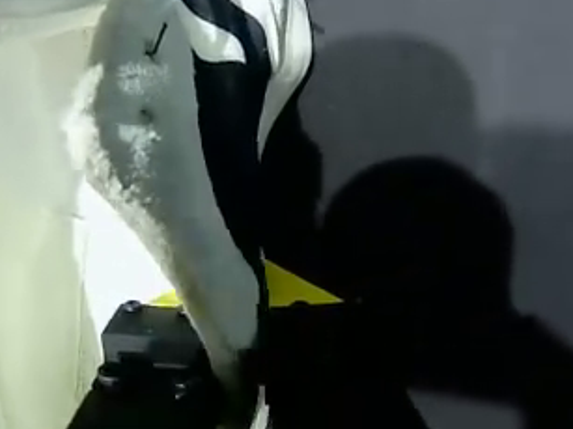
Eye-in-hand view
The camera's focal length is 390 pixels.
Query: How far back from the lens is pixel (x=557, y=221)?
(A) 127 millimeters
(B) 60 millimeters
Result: A
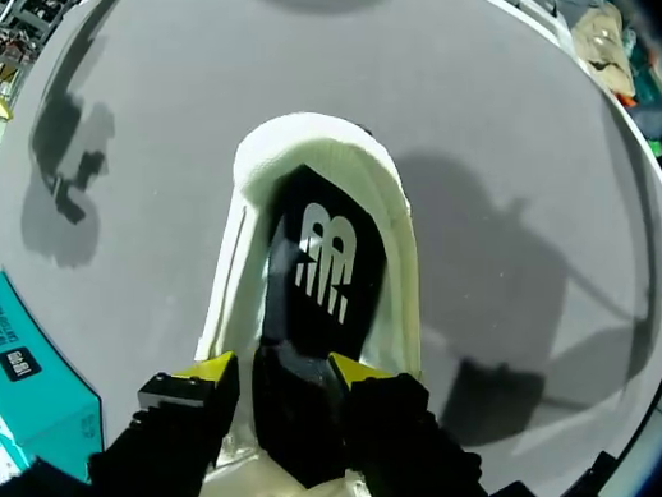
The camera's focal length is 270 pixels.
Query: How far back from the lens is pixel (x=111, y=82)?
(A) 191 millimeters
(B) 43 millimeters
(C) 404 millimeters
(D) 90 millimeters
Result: A
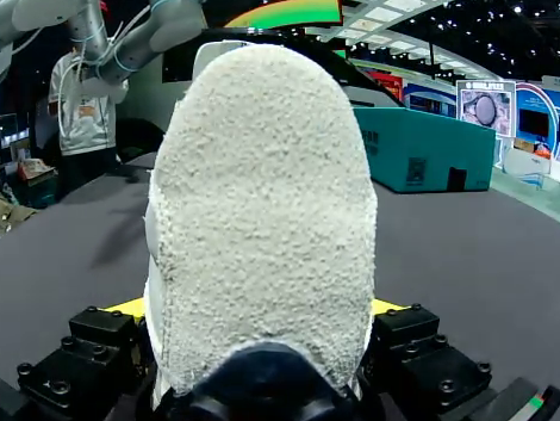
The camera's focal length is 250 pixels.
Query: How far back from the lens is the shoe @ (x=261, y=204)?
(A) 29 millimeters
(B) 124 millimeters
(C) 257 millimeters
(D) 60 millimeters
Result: D
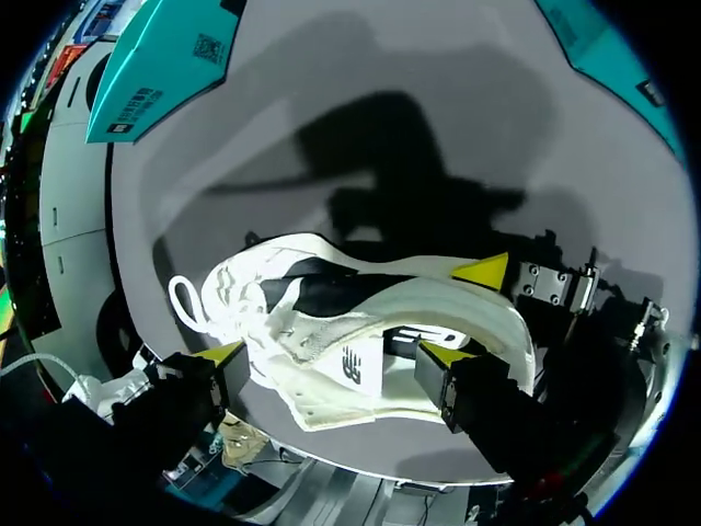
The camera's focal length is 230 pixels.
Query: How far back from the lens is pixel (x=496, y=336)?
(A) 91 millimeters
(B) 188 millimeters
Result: A
